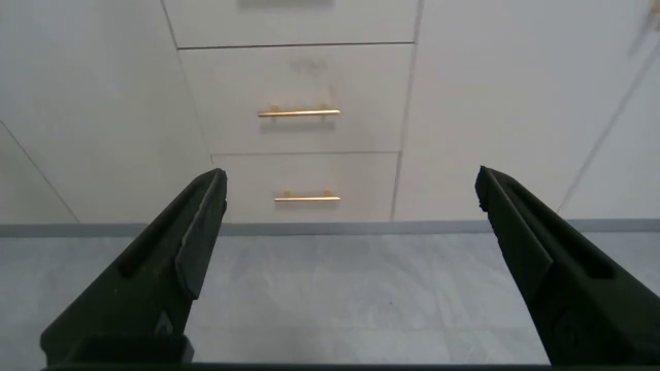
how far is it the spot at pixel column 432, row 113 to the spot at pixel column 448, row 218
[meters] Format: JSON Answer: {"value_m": 0.328}
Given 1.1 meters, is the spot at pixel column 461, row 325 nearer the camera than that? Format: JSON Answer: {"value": true}
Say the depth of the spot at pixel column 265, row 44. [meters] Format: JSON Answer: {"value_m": 0.531}
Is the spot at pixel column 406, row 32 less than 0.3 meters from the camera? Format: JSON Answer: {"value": false}
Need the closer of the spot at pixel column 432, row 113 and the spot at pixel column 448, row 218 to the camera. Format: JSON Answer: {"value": "spot at pixel column 432, row 113"}
